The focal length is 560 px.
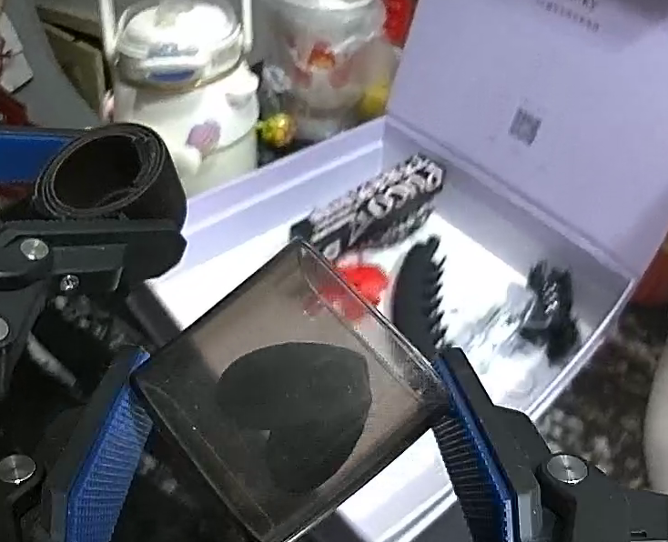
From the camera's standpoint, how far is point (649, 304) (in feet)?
1.193

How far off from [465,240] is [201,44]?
0.748ft

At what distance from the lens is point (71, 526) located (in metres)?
0.069

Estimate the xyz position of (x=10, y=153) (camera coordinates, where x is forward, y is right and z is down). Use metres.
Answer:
(0.150, -0.100, -0.035)

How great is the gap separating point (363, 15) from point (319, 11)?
0.035 metres

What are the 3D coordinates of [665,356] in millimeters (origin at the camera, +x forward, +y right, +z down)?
(318, 217, 61)

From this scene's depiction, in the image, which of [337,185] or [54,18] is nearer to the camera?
[337,185]

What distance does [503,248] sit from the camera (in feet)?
1.246

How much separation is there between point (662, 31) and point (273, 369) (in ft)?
0.945

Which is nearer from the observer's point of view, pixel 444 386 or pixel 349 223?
pixel 444 386

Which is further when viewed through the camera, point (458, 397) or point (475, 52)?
point (475, 52)

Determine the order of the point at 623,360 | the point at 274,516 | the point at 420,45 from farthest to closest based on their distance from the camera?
1. the point at 420,45
2. the point at 623,360
3. the point at 274,516

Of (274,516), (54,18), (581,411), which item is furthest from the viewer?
(54,18)

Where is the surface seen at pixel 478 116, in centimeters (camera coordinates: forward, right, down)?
(35.5, 9.7, -10.1)

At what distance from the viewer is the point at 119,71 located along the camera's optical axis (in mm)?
317

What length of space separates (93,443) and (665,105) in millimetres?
312

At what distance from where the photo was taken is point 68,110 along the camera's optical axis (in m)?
0.907

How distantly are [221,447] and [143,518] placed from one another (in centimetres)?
19.8

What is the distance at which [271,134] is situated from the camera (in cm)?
46.7

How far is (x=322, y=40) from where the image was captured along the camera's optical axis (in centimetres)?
42.1

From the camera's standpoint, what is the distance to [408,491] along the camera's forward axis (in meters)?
0.272

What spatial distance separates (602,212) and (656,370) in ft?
0.384

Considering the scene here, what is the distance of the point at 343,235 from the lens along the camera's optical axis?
1.080ft
